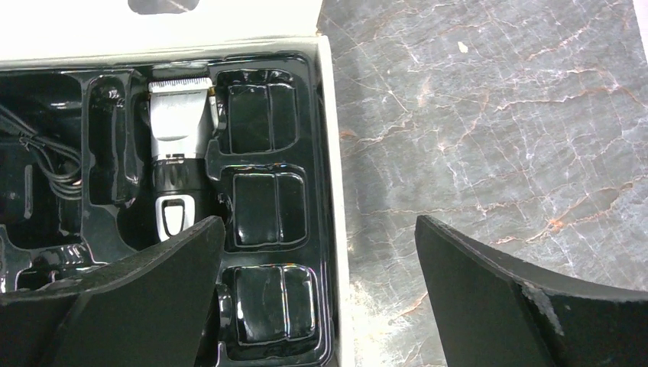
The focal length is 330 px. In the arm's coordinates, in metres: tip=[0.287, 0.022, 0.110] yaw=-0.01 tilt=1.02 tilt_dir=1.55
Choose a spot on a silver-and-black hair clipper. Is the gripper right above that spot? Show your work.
Silver-and-black hair clipper: at (183, 110)
Spot straight below the gripper: (319, 224)
Offset right in the image ≈ -0.089 m
Offset up in the image ≈ 0.073 m
Image right, in the arm's axes = (cos(yaw), sin(yaw)) = (cos(-0.01), sin(-0.01)) = (1.000, -0.010)
Image up, in the arm's axes = (-sin(yaw), cos(yaw)) = (0.010, 1.000)
Move = offset right * image right + offset up * image up = -0.089 * (1.000, -0.010) + 0.073 * (0.010, 1.000) = (-0.088, 0.074) m
Target = tip + move = (0.287, 0.022) + (-0.088, 0.074) = (0.199, 0.096) m
Distance to move = sqrt((-0.088)^2 + 0.074^2) = 0.115 m
Lined up (within 0.02 m)? 0.115 >= 0.02, so no
